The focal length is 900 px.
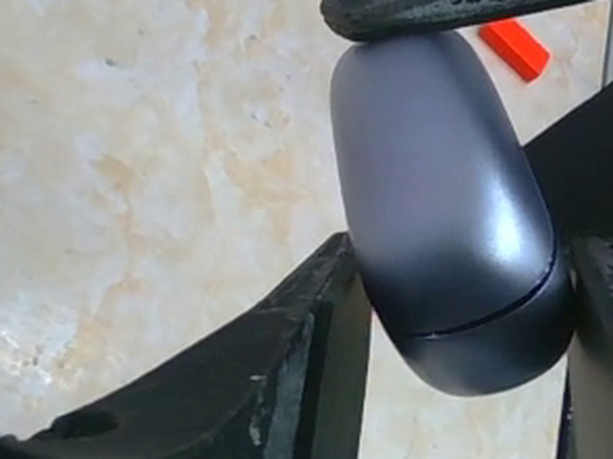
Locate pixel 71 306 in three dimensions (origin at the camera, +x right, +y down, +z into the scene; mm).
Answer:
(-95, 31, 399)

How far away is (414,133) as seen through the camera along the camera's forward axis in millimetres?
121

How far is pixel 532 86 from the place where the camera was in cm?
60.2

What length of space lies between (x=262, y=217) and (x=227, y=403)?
0.38 metres

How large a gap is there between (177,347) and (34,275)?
0.220ft

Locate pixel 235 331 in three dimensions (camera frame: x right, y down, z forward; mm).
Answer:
(-7, 11, 104)

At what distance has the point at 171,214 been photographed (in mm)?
435

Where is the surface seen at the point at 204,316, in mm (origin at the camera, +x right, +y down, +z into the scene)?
(-44, 38, 426)

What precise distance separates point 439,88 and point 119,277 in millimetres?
306

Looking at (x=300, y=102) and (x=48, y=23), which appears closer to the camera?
(x=48, y=23)

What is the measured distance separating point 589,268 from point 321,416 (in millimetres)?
43

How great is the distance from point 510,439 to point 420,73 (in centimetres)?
39.3

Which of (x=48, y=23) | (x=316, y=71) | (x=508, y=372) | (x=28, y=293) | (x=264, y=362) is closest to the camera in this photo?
(x=264, y=362)

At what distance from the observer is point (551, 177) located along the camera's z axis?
168 mm

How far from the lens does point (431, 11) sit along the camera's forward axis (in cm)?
13.2

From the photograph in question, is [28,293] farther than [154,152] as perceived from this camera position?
No

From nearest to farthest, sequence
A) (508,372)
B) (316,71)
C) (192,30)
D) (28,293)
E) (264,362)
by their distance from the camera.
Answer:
(264,362) < (508,372) < (28,293) < (192,30) < (316,71)

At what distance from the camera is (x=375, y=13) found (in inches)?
5.34

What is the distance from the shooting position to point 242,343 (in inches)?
3.92

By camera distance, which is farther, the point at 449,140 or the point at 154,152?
the point at 154,152

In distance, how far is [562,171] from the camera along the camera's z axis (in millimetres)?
169

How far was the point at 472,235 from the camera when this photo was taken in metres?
0.11

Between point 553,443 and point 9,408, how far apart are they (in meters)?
0.28
